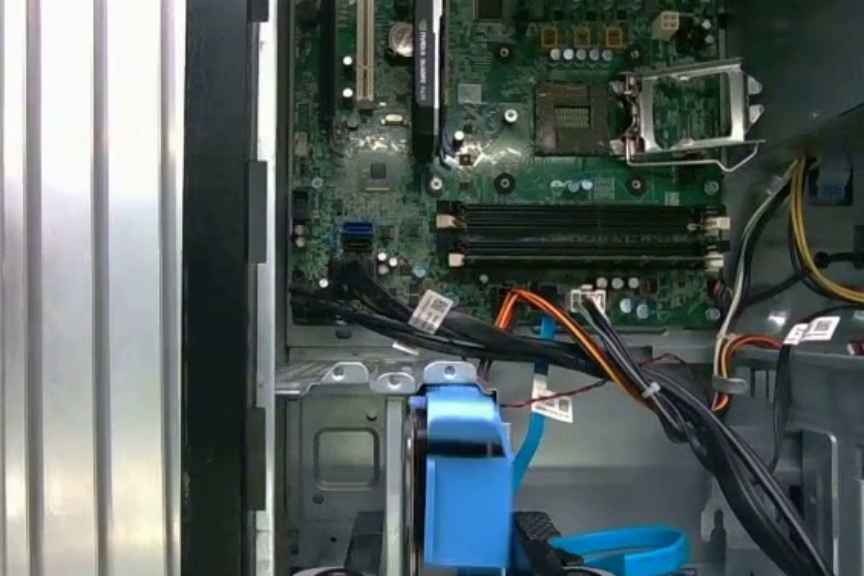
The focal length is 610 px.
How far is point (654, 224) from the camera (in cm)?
33.7
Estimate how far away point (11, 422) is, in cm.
35.5
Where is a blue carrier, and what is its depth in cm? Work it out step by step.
Position in the image: (463, 469)
Endpoints: (425, 475), (512, 475)
Size in pixels = 512 - 425 = 87 px
Physical size ≈ 2.1 cm
Distance from the camera = focal length × physical size / size in pixels = 610 × 2.1 / 87 = 14.7 cm
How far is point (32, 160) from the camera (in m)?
0.359
